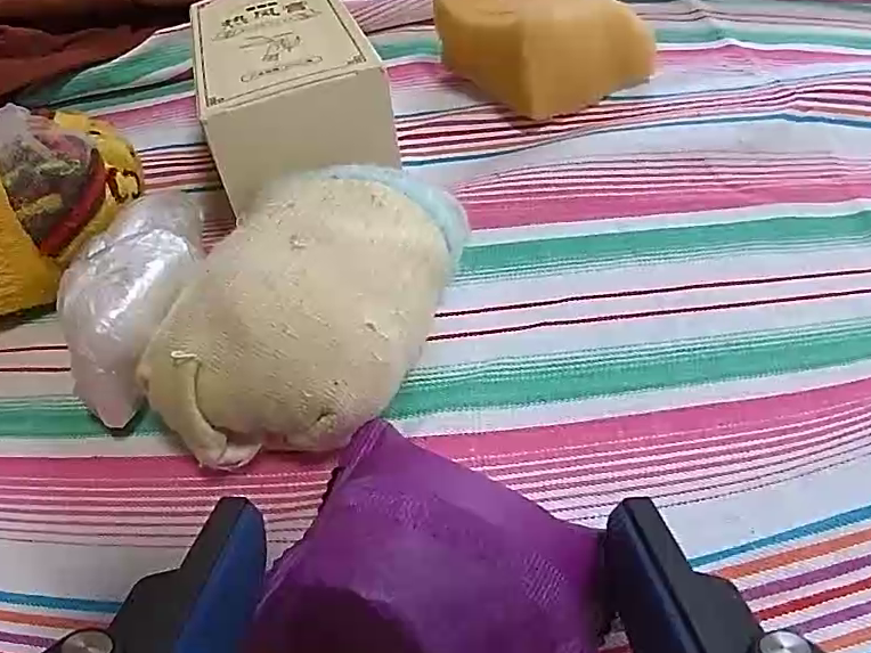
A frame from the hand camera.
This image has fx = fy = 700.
the cream cloth ball real width:
48 mm.
nearest pick (the purple pouch, the orange sponge at (547, 54)):
The purple pouch.
the cream cloth ball length:
80 mm.
the cream cloth ball observed depth:
132 mm.
